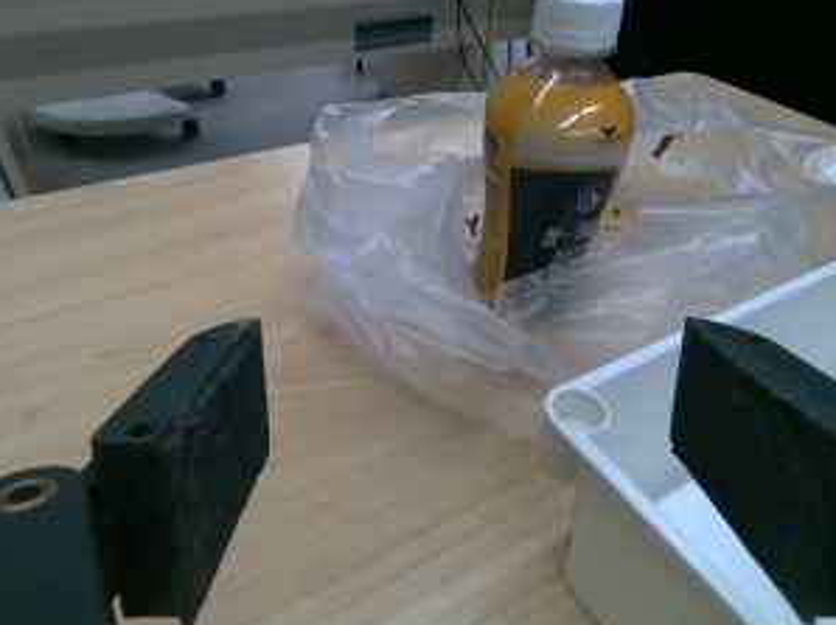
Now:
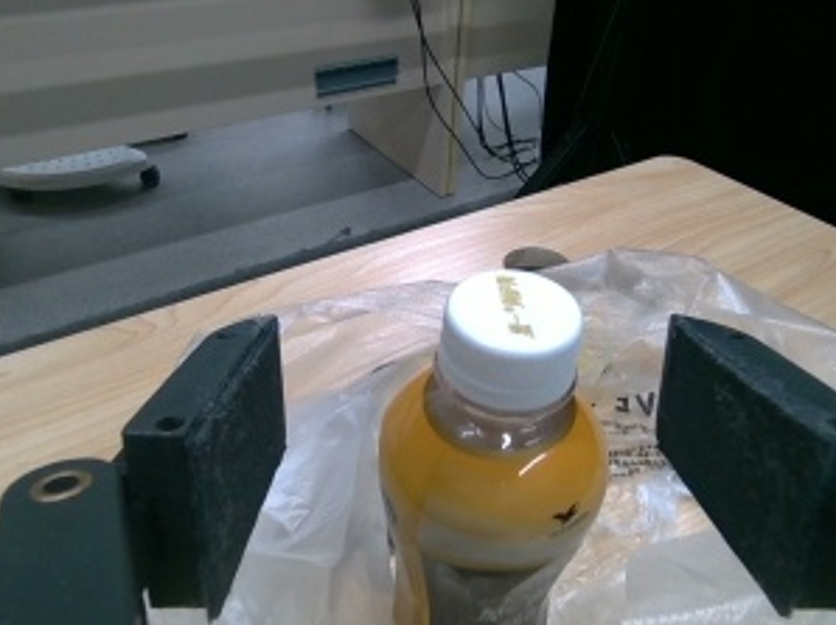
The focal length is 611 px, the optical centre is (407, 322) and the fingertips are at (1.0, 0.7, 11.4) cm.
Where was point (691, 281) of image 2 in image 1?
[698, 109]
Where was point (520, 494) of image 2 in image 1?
[581, 113]
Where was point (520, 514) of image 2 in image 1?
[580, 124]
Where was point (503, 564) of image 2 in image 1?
[567, 166]
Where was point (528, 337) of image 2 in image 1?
out of view
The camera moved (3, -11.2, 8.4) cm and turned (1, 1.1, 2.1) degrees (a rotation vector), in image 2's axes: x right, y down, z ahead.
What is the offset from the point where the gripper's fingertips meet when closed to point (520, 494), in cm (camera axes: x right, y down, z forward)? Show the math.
In image 1: (581, 113)
Lens distortion: small
With the camera's turn undone = (581, 113) rotated by (-1, -1.1, -2.1) degrees = (560, 120)
Disparity in y = 120 - 494 = -374 px
Pixels from centre = 120 - 322 = -202 px
Depth = (focal length × move down - pixels from centre × move ahead) / disparity = (611 × (-11.2) - (-202) × 8.4) / (-374) = (-6843.2 - (-1696.8)) / (-374) = -5146.4 / (-374) = 13.8 cm
Right of the camera = (x - centre x) × depth / focal length = (520 - 407) × 13.8 / 611 = 2.6 cm
Down from the camera = (y - centre y) × depth / focal length = (494 - 322) × 13.8 / 611 = 3.9 cm
Offset = (right, down, depth) - fingertips = (2.6, 3.9, 13.8) - (1.0, 0.7, 11.4) = (1.6, 3.2, 2.4) cm
Is that point where the fingertips would close? no
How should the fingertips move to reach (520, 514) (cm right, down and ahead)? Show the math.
In image 1: (580, 124)
Lens distortion: small
With the camera's turn undone = (580, 124) rotated by (-1, -1.1, -2.1) degrees = (559, 131)
Disparity in y = 131 - 514 = -383 px
Pixels from centre = 131 - 322 = -191 px
Depth = (focal length × move down - pixels from centre × move ahead) / disparity = (611 × (-11.2) - (-191) × 8.4) / (-383) = (-6843.2 - (-1604.4)) / (-383) = -5238.8 / (-383) = 13.7 cm
Right of the camera = (x - centre x) × depth / focal length = (520 - 407) × 13.7 / 611 = 2.5 cm
Down from the camera = (y - centre y) × depth / focal length = (514 - 322) × 13.7 / 611 = 4.3 cm
Offset = (right, down, depth) - fingertips = (2.5, 4.3, 13.7) - (1.0, 0.7, 11.4) = (1.5, 3.6, 2.3) cm
Is that point where the fingertips would close? no
